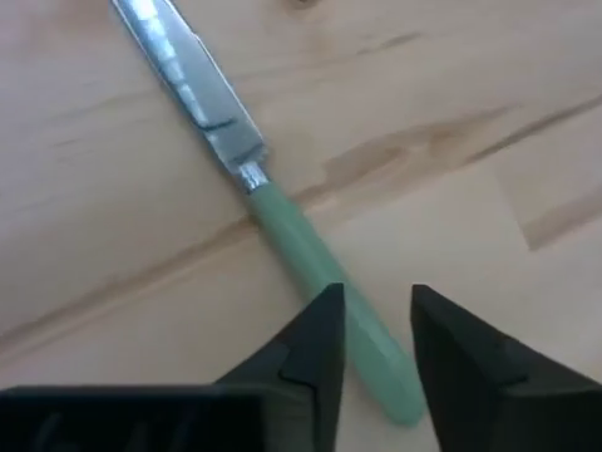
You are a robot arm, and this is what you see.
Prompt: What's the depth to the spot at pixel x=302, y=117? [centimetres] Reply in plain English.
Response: 15.1 cm, roughly.

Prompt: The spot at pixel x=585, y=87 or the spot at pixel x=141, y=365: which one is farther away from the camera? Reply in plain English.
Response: Probably the spot at pixel x=585, y=87.

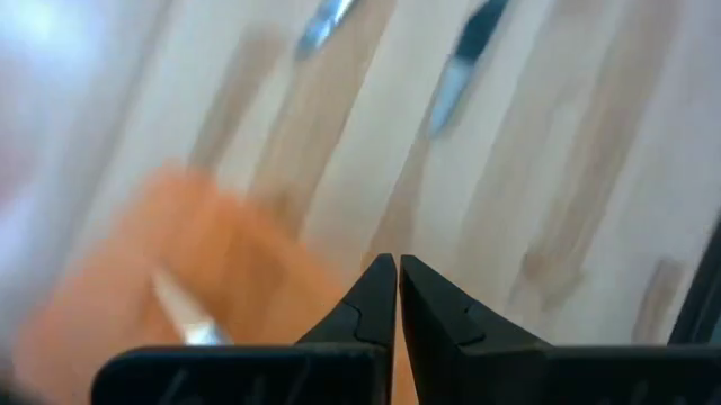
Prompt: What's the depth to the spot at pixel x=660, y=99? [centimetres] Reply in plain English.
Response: 22.7 cm, roughly.

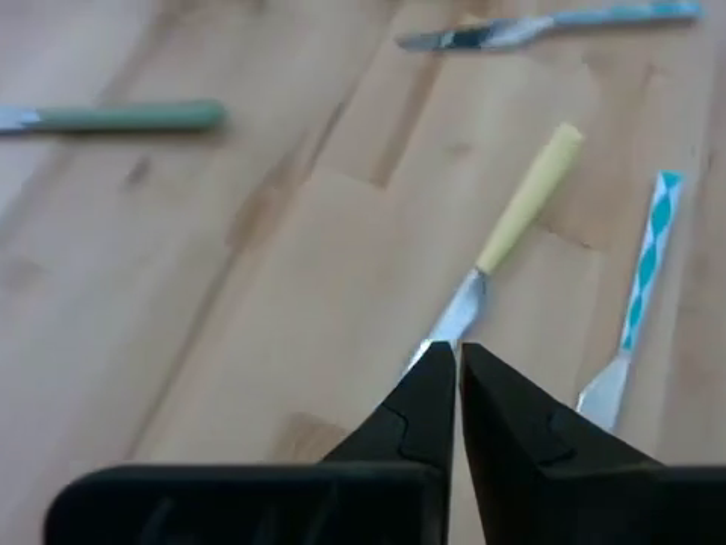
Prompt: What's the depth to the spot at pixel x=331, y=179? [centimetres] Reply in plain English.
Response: 28.0 cm, roughly.

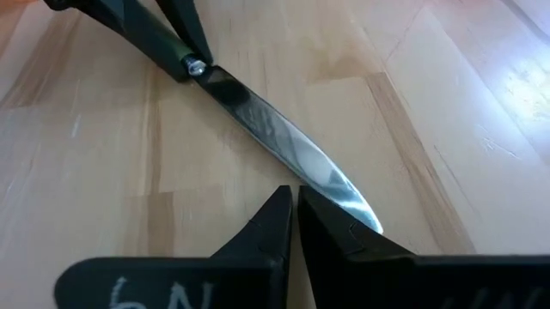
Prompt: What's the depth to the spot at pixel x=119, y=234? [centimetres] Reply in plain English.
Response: 11.0 cm, roughly.

